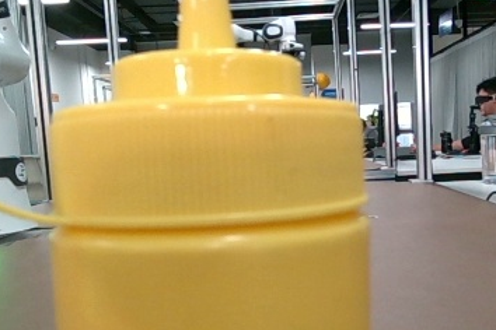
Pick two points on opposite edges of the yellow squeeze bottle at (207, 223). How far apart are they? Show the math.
Physical size ≈ 5.7 cm
Opposite edges: (58, 226), (367, 221)
Size in pixels = √((367 - 58)² + (226 - 221)²) = 309 px
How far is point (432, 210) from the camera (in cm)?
108.4
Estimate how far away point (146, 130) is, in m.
0.087
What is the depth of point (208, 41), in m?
0.106
